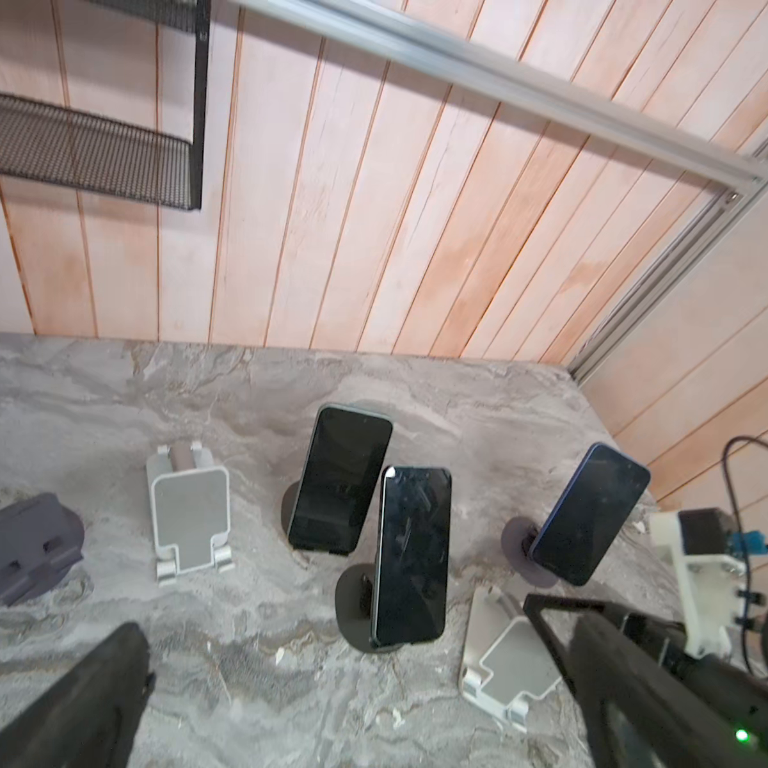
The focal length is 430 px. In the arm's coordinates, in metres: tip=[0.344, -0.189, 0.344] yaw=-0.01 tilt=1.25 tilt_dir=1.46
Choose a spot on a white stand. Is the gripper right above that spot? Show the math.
White stand: at (189, 484)
Going straight down, the gripper lands: below the image
Gap right in the image ≈ -0.074 m
Gap up in the image ≈ 0.187 m
Image right, in the arm's axes = (cos(yaw), sin(yaw)) = (cos(-0.01), sin(-0.01)) = (1.000, -0.010)
Image up, in the arm's axes = (-sin(yaw), cos(yaw)) = (0.010, 1.000)
Move = gap right * image right + gap up * image up = -0.074 * (1.000, -0.010) + 0.187 * (0.010, 1.000) = (-0.072, 0.188) m
Goal = tip + move = (0.344, -0.189) + (-0.072, 0.188) = (0.272, -0.001) m
Distance to move = sqrt((-0.072)^2 + 0.188^2) = 0.201 m
Lined up (within 0.02 m)? 0.201 >= 0.02, so no
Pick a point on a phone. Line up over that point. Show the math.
Phone: at (415, 505)
Going straight down, the gripper lands: below the image
Gap right in the image ≈ 0.123 m
Gap up in the image ≈ 0.176 m
Image right, in the arm's axes = (cos(yaw), sin(yaw)) = (cos(-0.01), sin(-0.01)) = (1.000, -0.010)
Image up, in the arm's axes = (-sin(yaw), cos(yaw)) = (0.010, 1.000)
Move = gap right * image right + gap up * image up = 0.123 * (1.000, -0.010) + 0.176 * (0.010, 1.000) = (0.125, 0.175) m
Goal = tip + move = (0.344, -0.189) + (0.125, 0.175) = (0.469, -0.014) m
Distance to move = sqrt(0.125^2 + 0.175^2) = 0.215 m
Already lined up (within 0.02 m)? 0.215 >= 0.02, so no
